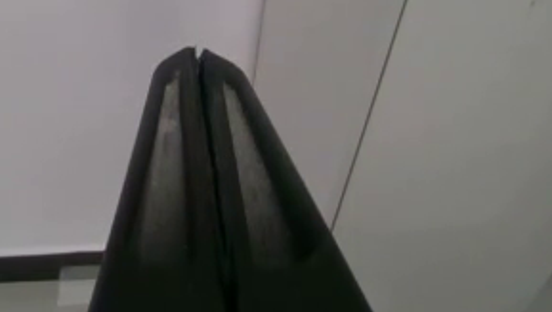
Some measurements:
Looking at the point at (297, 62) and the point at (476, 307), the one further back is the point at (476, 307).
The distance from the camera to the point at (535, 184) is 58.5 cm.
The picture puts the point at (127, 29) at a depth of 70.7 cm.
